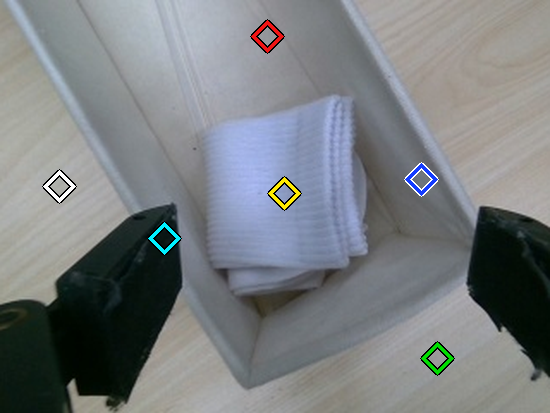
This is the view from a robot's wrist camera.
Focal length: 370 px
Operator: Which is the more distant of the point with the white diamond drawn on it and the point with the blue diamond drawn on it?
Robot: The point with the white diamond drawn on it.
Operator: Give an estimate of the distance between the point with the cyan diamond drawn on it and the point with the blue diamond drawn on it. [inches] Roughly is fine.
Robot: ~4 inches.
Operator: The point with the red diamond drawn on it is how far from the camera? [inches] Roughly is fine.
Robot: ~9 inches.
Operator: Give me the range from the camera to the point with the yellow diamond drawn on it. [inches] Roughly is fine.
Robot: ~7 inches.
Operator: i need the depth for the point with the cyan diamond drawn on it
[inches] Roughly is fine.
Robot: ~3 inches.
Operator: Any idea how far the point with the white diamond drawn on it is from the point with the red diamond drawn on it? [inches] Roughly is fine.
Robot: ~6 inches.
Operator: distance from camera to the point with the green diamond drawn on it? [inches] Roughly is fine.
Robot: ~9 inches.
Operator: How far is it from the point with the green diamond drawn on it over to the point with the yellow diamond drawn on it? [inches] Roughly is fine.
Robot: ~6 inches.
